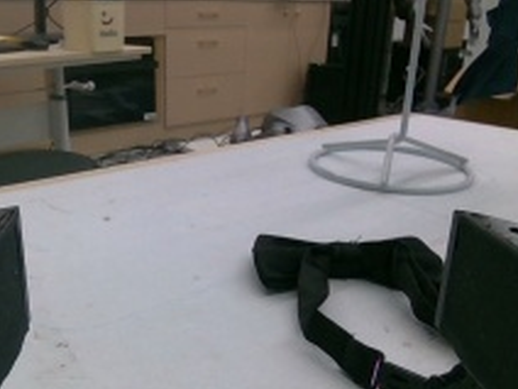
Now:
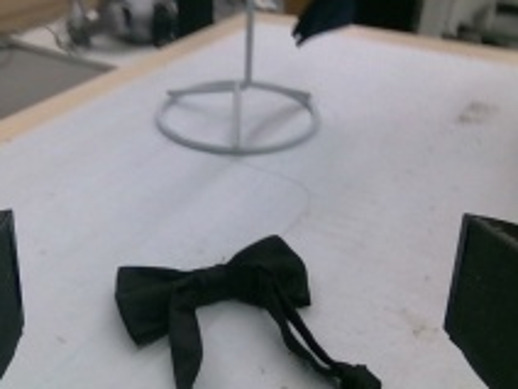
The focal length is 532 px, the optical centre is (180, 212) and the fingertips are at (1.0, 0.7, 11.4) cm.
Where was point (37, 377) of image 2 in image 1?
[172, 295]
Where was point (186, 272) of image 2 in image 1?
[322, 243]
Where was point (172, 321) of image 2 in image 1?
[301, 271]
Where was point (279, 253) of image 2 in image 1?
[418, 249]
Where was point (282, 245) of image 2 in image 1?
[421, 245]
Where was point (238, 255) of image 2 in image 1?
[374, 242]
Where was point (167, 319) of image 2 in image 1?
[297, 271]
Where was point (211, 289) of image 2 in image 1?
[344, 262]
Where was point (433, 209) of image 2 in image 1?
out of view
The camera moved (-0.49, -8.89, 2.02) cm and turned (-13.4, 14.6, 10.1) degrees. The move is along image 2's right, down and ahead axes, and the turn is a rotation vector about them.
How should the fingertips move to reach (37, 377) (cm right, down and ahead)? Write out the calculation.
In image 1: (172, 295)
Lens distortion: small
With the camera's turn undone = (172, 295) rotated by (13.4, -14.6, -10.1) degrees = (38, 183)
Disparity in y = 183 - 377 = -194 px
Pixels from centre = 183 - 212 = -29 px
Depth = (focal length * move down - pixels from centre * move ahead) / disparity = (532 * (-8.89) - (-29) * 2.02) / (-194) = (-4729.48 - (-58.58)) / (-194) = -4670.9 / (-194) = 24.1 cm
Right of the camera = (x - centre x) * depth / focal length = (37 - 180) * 24.1 / 532 = -6.5 cm
Down from the camera = (y - centre y) * depth / focal length = (377 - 212) * 24.1 / 532 = 7.5 cm
Offset = (right, down, depth) - fingertips = (-6.5, 7.5, 24.1) - (1.0, 0.7, 11.4) = (-7.5, 6.8, 12.7) cm
Between the fingers? no
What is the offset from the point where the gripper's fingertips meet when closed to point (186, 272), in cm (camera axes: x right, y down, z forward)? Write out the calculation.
In image 1: (322, 243)
Lens distortion: small
With the camera's turn undone = (322, 243) rotated by (13.4, -14.6, -10.1) degrees = (177, 105)
Disparity in y = 105 - 272 = -167 px
Pixels from centre = 105 - 212 = -107 px
Depth = (focal length * move down - pixels from centre * move ahead) / disparity = (532 * (-8.89) - (-107) * 2.02) / (-167) = (-4729.48 - (-216.14)) / (-167) = -4513.34 / (-167) = 27.0 cm
Right of the camera = (x - centre x) * depth / focal length = (186 - 180) * 27.0 / 532 = 0.3 cm
Down from the camera = (y - centre y) * depth / focal length = (272 - 212) * 27.0 / 532 = 3.0 cm
Offset = (right, down, depth) - fingertips = (0.3, 3.0, 27.0) - (1.0, 0.7, 11.4) = (-0.7, 2.3, 15.6) cm
Between the fingers? no
